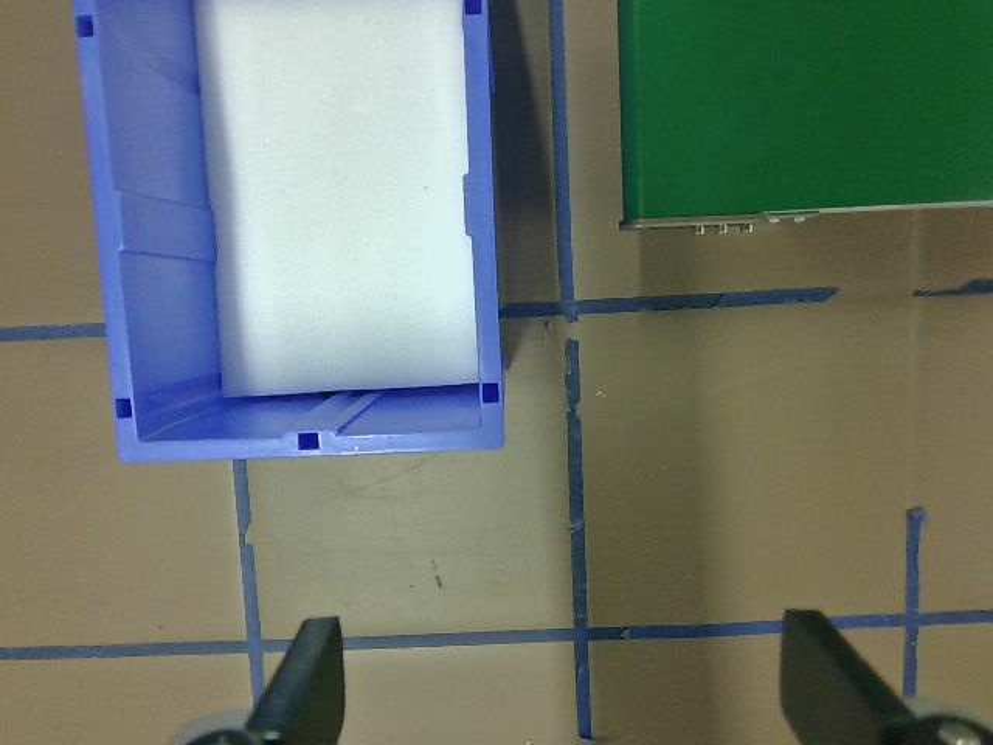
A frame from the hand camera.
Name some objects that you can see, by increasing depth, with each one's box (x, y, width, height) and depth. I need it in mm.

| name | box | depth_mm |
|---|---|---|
| blue plastic bin | [74, 0, 430, 461] | 389 |
| green box | [619, 0, 374, 227] | 410 |
| white foam sheet | [195, 0, 283, 396] | 458 |

